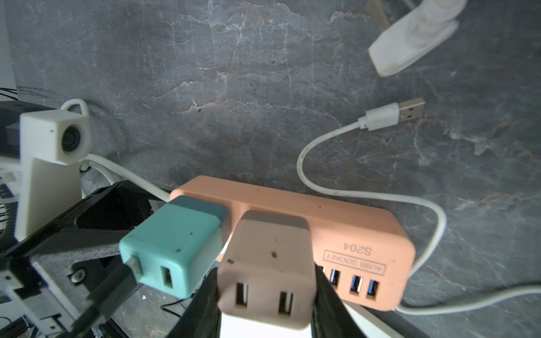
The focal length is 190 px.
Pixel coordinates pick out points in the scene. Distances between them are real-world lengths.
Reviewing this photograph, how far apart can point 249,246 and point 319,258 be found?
0.049 meters

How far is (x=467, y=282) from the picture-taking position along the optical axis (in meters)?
0.119

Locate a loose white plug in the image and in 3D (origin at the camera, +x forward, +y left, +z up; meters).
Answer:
(409, 46), at (0.079, -0.061, 0.048)

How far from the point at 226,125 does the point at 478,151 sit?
0.168 m

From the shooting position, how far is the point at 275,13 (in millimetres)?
134

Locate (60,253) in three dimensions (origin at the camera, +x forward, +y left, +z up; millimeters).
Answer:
(116, 126, -49)

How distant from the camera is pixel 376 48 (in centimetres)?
9.1

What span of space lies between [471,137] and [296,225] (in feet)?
0.352

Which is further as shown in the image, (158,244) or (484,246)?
(484,246)

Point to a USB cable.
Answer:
[377,119]

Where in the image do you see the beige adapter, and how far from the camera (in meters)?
(266, 258), 0.080 meters

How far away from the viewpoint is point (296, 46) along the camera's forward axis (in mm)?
133

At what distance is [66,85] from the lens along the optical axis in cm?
26.9

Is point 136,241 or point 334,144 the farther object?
point 334,144

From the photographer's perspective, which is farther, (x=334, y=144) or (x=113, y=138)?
(x=113, y=138)

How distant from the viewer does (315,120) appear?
13.7cm

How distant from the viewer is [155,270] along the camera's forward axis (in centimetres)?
8.9

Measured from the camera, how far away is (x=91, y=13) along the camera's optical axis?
0.215m

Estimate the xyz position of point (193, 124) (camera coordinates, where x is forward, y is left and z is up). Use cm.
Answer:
(18.6, 7.1, 4.0)
